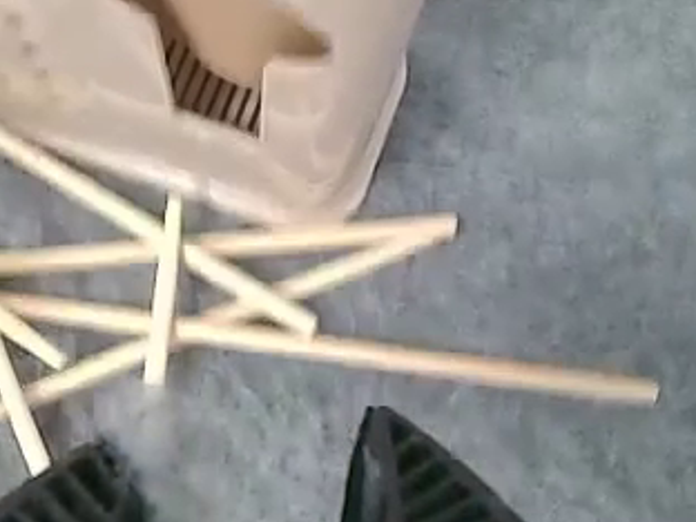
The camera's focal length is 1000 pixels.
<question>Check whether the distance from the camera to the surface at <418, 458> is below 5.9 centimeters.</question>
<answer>No.</answer>
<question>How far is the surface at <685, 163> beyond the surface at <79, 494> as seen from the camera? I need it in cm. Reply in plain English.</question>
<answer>Along the optical axis, the surface at <685, 163> is offset behind the surface at <79, 494> by 19.9 centimeters.</answer>
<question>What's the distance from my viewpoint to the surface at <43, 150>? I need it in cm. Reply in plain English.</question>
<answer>The surface at <43, 150> appears at a camera distance of 29.3 centimeters.</answer>
